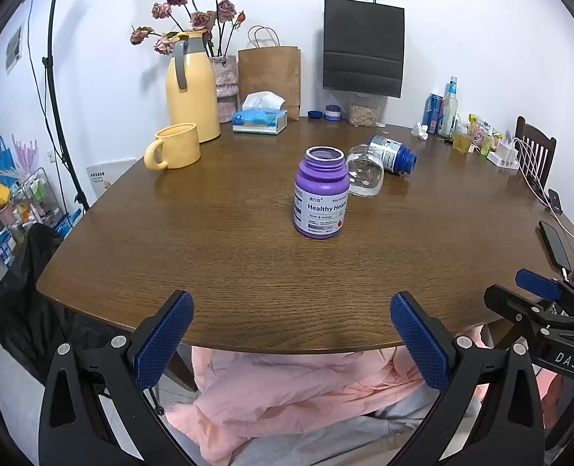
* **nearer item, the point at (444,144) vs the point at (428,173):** the point at (428,173)
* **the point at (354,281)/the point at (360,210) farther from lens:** the point at (360,210)
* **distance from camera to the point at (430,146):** 605 mm
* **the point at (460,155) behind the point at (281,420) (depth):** 391 mm
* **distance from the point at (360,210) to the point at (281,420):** 296 mm
